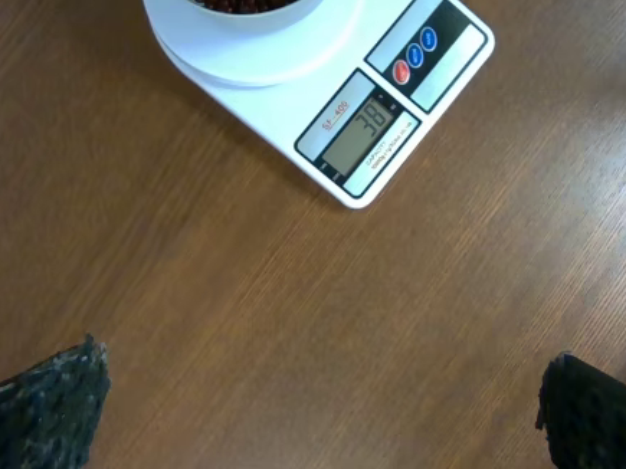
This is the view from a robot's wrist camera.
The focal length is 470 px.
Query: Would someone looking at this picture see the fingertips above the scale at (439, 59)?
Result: No.
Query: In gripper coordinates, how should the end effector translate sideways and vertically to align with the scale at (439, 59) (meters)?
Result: Move the gripper 0.071 m to the right and 0.026 m up.
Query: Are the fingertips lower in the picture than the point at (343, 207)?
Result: Yes.
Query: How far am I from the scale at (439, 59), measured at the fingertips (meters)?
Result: The gap is 0.262 m.
